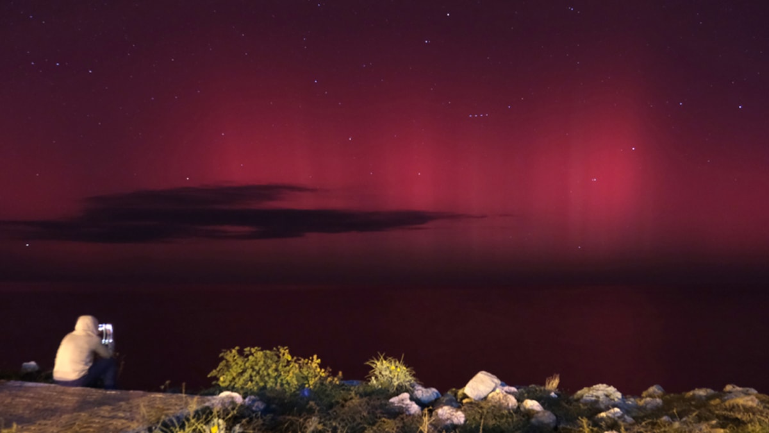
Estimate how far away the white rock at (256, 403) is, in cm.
668.4
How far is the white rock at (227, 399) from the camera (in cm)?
644.1
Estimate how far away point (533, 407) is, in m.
7.938
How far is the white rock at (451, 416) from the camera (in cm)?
731.6
